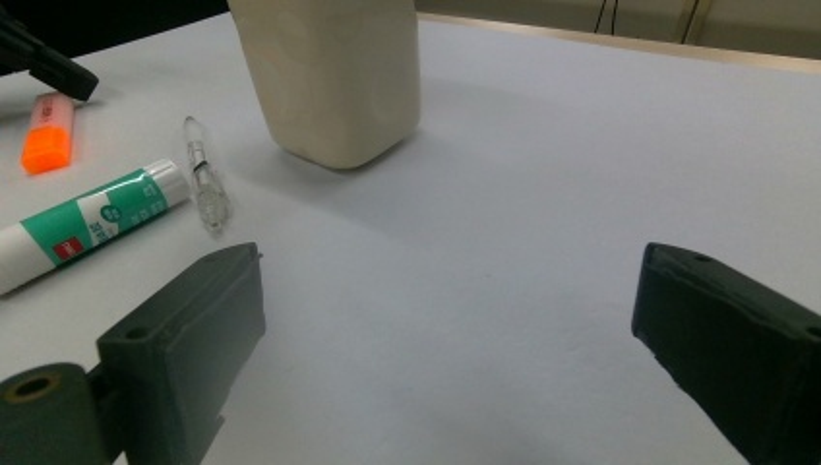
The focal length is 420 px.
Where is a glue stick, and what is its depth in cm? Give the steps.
Location: (76, 227)
Opposite edges: (73, 198), (97, 245)
Apparent size = √((97 − 73)² + (245 − 198)²) = 53 px
Actual size ≈ 2.4 cm
Distance = focal length × actual size ÷ apparent size = 420 × 2.4 ÷ 53 = 19.0 cm
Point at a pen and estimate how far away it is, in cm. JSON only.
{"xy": [210, 192], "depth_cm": 23.0}
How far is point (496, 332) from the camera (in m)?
0.16
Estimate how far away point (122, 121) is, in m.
0.33
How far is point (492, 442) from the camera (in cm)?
13.0
